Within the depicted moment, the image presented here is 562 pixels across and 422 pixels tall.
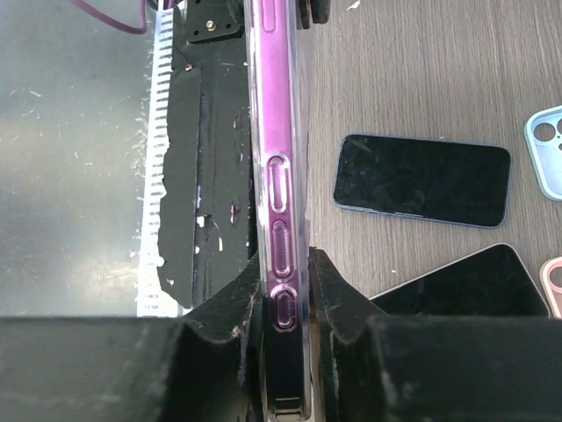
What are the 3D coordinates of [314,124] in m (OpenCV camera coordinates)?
(0.034, -0.086, 0.376)

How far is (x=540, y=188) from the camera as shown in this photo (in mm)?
299

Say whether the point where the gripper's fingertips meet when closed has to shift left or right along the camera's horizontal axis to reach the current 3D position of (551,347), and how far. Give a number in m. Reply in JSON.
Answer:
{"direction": "right", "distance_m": 0.019}

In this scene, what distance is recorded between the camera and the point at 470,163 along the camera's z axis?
31.6cm

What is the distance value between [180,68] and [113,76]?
96 millimetres

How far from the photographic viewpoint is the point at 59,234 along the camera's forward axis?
1.509 feet

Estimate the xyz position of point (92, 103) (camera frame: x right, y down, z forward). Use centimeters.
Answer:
(-23.2, -13.3, 47.8)

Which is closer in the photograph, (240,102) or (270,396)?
(270,396)

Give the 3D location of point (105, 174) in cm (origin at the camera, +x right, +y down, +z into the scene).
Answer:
(-20.4, -4.3, 45.2)

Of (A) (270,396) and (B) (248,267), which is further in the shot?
(B) (248,267)

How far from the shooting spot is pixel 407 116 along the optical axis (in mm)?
347

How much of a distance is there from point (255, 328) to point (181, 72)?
1.374 ft

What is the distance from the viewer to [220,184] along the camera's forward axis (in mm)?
401

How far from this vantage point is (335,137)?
0.367 meters

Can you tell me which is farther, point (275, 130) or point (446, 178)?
point (446, 178)

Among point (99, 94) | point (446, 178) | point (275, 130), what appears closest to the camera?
point (275, 130)

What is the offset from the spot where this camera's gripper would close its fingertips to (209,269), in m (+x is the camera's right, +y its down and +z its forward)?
(-0.076, 0.042, 0.240)

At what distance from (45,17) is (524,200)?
0.629m

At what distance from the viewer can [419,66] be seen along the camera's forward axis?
0.350 m

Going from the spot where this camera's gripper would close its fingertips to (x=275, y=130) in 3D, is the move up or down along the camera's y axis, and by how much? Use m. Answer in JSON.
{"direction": "up", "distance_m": 0.035}

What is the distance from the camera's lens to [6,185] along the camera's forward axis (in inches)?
19.79

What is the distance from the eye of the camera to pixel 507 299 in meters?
0.291

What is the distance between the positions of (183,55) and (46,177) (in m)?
0.229

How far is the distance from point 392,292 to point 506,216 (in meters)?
0.113

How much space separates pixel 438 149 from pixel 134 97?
0.347 m

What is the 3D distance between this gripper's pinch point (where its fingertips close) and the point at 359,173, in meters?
0.214

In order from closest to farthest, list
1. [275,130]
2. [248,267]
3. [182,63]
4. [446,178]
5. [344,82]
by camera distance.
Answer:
[275,130], [248,267], [446,178], [344,82], [182,63]
